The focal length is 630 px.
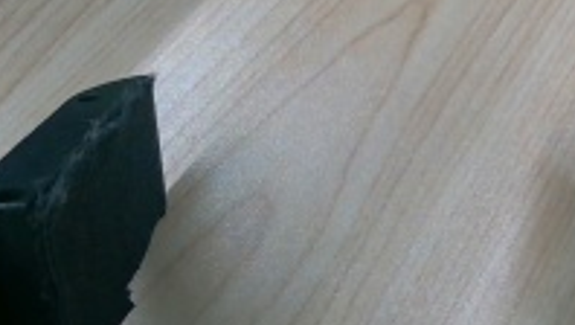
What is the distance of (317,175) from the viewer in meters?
0.106

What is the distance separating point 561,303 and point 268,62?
0.064 metres

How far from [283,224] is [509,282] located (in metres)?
0.037

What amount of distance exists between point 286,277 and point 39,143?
43mm

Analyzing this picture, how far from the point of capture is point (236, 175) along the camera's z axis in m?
0.107

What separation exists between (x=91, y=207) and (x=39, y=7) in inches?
2.50

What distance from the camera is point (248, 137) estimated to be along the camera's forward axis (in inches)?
4.30

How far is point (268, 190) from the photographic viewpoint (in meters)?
0.105

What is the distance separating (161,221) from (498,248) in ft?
0.178

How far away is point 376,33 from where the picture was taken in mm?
116

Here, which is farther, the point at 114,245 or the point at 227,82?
the point at 227,82

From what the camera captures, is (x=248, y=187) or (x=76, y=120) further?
(x=248, y=187)

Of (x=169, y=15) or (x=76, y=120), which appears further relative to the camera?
(x=169, y=15)

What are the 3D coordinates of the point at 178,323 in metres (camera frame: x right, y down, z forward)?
(-0.016, 0.024, 0.098)

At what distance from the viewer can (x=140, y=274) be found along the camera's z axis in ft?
0.332

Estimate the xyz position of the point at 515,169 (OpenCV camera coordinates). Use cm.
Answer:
(3.9, 0.1, 10.4)

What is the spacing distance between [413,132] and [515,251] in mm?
26

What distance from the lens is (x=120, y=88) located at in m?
0.088

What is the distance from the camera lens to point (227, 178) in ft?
0.349

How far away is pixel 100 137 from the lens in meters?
0.077

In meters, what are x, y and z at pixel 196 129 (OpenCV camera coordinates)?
(-0.015, -0.006, 0.110)
